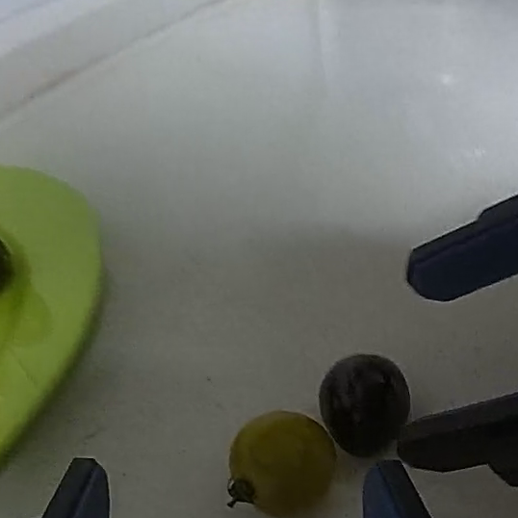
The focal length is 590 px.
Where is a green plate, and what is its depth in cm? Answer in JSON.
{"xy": [3, 351], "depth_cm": 20.1}
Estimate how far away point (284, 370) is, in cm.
19.1
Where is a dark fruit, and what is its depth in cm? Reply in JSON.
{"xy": [362, 400], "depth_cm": 15.3}
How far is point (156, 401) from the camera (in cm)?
18.9
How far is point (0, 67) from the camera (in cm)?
35.9
